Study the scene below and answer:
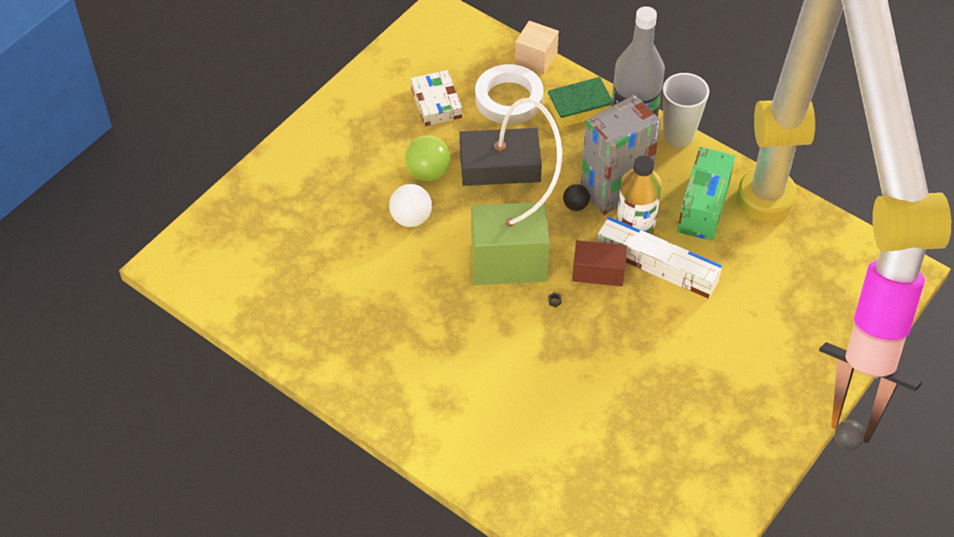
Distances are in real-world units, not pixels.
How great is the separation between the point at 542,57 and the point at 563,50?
1164mm

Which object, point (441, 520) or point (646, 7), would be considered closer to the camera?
point (646, 7)

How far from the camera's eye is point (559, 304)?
231.1 centimetres

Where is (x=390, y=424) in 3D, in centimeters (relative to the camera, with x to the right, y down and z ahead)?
(-12.5, 22.5, 219.3)

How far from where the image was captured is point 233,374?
3169 mm

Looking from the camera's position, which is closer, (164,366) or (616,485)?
(616,485)

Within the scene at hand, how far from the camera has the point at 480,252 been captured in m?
2.26

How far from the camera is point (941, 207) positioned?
72.14 inches

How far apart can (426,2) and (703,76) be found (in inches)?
45.42

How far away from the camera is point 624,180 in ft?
7.56

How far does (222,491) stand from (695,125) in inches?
48.16

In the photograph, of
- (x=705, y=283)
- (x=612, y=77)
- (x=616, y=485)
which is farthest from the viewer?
(x=612, y=77)

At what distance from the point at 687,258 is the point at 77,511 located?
138.6cm

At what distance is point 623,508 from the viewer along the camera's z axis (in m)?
2.12

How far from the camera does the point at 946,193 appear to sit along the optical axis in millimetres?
3444

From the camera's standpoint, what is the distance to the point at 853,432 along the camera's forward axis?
2.00m

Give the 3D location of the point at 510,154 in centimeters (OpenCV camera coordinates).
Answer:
(5.4, -18.3, 242.6)

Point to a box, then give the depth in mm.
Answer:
(436,98), 2522 mm
